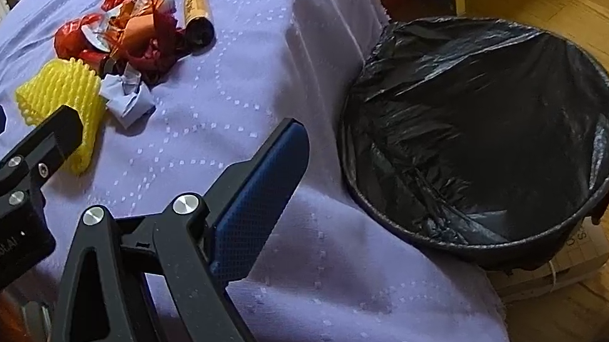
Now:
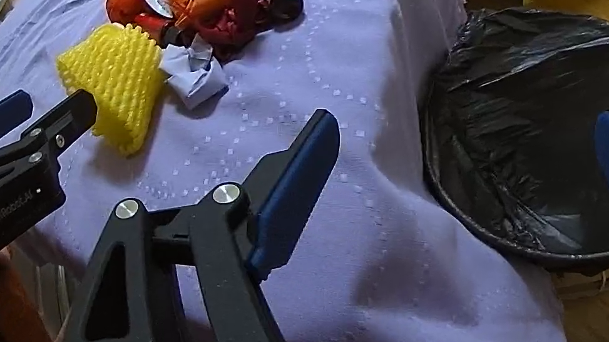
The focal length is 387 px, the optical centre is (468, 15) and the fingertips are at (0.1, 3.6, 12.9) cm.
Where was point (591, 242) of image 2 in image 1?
[514, 234]
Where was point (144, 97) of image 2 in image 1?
[88, 121]
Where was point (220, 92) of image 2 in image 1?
[149, 112]
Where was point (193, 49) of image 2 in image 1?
[125, 77]
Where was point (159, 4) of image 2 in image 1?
[98, 40]
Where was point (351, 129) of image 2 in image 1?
[246, 132]
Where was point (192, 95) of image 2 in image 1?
[125, 115]
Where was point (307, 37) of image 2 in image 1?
[217, 58]
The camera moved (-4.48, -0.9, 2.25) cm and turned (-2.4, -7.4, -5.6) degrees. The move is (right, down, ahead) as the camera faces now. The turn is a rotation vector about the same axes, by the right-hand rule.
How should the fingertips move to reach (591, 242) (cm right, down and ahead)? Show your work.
Match in image 1: (514, 234)
Lens distortion: too large to triangulate
Depth by eye: about 28.2 cm
Right of the camera: about 10.6 cm
Down from the camera: about 19.8 cm
From the fingertips = (right, down, depth) - fingertips = (10.6, 19.8, 28.2) - (0.1, 3.6, 12.9) = (10.5, 16.2, 15.3) cm
Between the fingers? no
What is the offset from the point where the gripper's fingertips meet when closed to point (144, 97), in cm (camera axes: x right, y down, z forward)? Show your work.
Match in image 1: (88, 121)
Lens distortion: too large to triangulate
Depth by eye: about 16.4 cm
Right of the camera: about -19.1 cm
Down from the camera: about 4.9 cm
From the fingertips = (right, down, depth) - fingertips = (-19.1, 4.9, 16.4) - (0.1, 3.6, 12.9) = (-19.2, 1.3, 3.5) cm
Between the fingers? no
